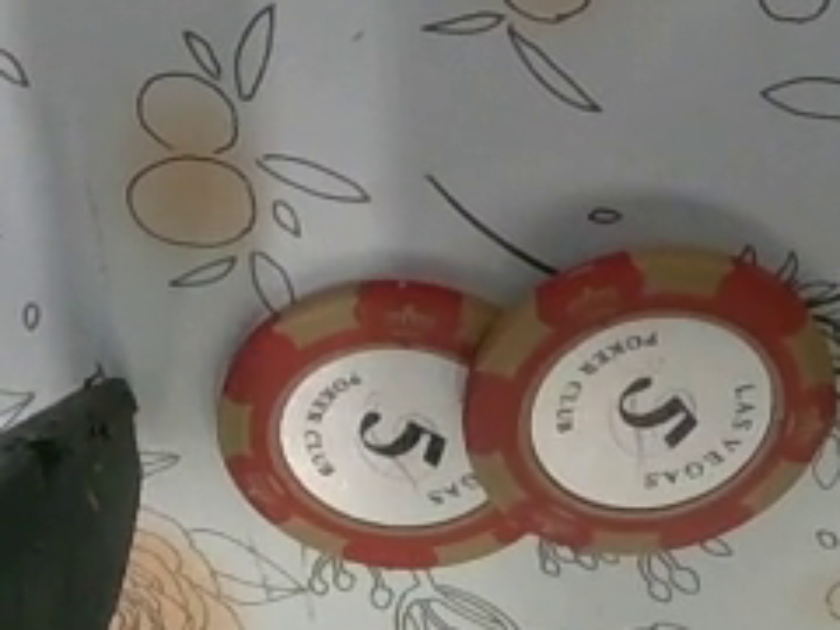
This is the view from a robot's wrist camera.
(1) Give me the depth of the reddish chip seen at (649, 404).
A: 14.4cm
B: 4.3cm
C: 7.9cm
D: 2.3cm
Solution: A
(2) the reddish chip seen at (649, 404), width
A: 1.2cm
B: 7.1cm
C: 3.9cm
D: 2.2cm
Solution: C
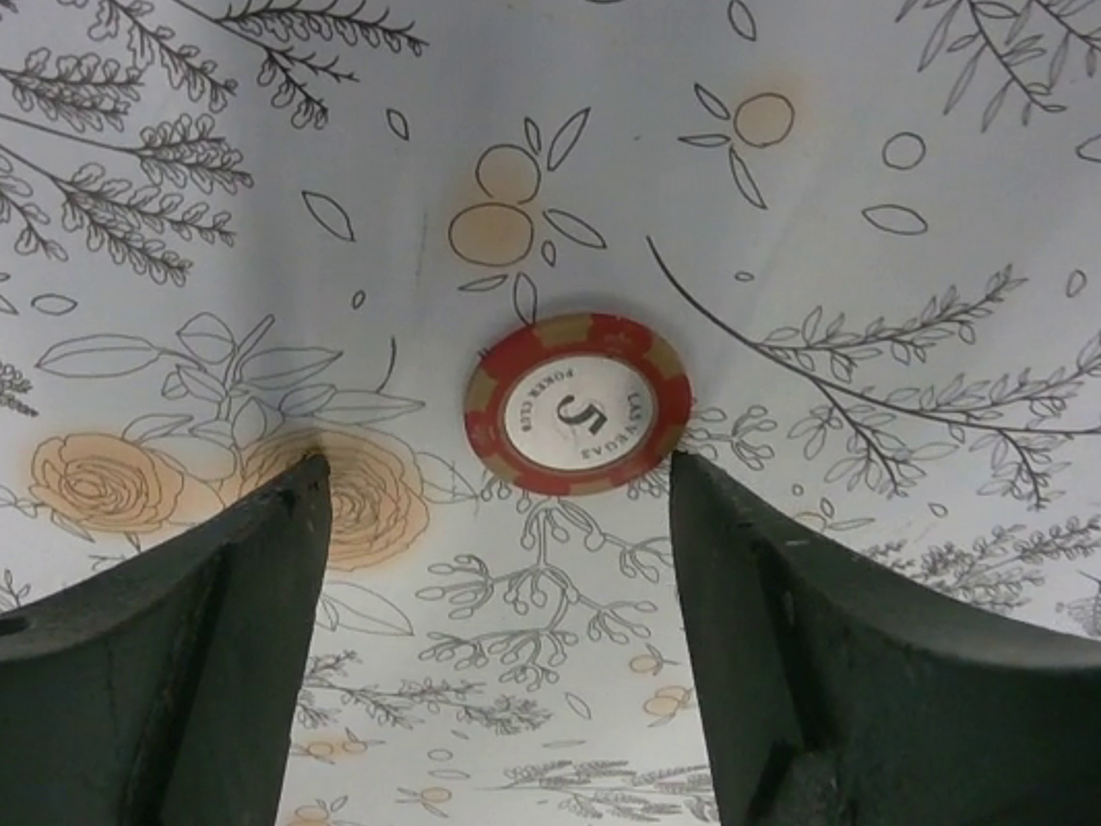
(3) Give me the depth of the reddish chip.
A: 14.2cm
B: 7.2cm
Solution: A
